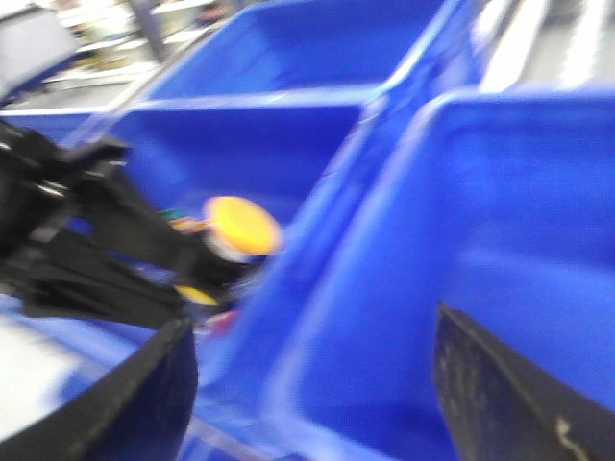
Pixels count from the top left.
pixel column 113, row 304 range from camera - 0.247 meters
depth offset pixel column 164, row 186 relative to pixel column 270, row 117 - 0.182 meters
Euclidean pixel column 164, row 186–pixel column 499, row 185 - 0.484 meters
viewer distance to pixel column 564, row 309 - 0.377 meters
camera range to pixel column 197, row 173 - 0.710 meters
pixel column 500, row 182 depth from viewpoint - 0.429 meters
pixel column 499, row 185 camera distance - 0.433 meters
